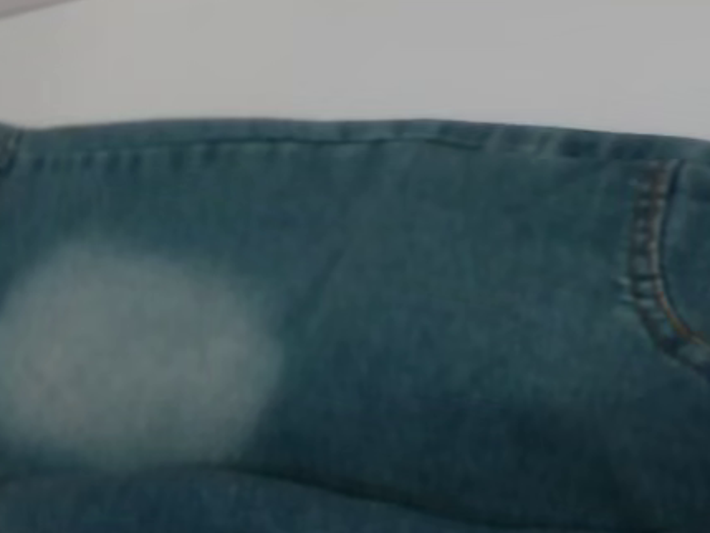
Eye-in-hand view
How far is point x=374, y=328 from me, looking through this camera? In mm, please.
371
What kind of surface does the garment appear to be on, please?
A plain, pale grey or white surface
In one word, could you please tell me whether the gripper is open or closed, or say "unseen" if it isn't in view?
Unseen
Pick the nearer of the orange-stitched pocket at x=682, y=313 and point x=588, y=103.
orange-stitched pocket at x=682, y=313
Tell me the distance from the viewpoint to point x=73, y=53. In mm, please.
575
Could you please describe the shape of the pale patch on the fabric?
It is a rounded, blob-like patch with soft, blurry edges.
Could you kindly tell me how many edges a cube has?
Twelve edges
